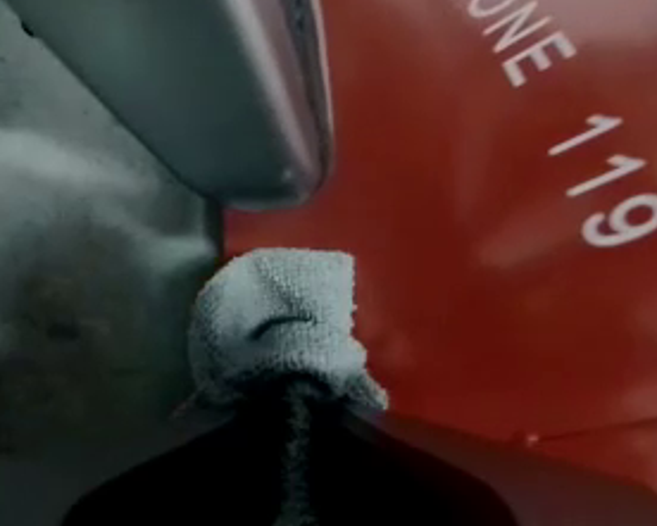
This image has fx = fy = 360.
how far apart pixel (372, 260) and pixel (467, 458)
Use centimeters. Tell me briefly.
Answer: Straight-line distance, pixel (372, 260) to pixel (467, 458): 6.9 centimeters.
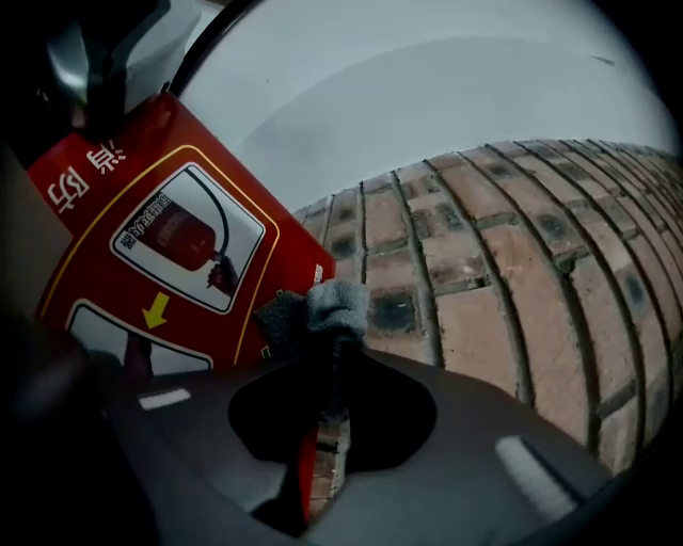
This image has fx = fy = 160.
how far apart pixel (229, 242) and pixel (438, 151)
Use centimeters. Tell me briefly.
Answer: Straight-line distance, pixel (229, 242) to pixel (438, 151): 32.3 centimeters.
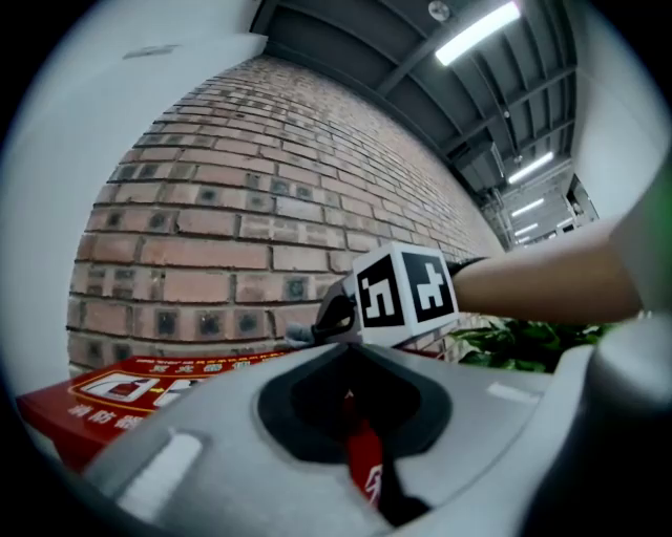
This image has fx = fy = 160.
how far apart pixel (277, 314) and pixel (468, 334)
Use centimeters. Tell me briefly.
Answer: Straight-line distance, pixel (277, 314) to pixel (468, 334): 51.0 centimeters.
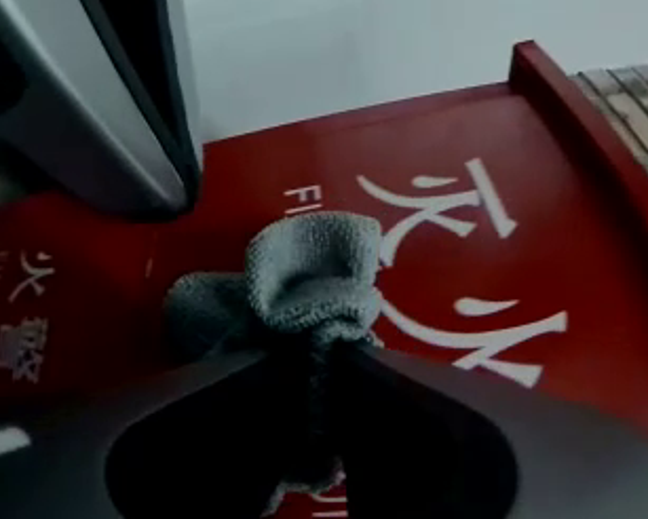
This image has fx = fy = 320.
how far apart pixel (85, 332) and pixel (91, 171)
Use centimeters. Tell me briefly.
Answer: Straight-line distance, pixel (85, 332) to pixel (91, 171): 12.4 centimeters.
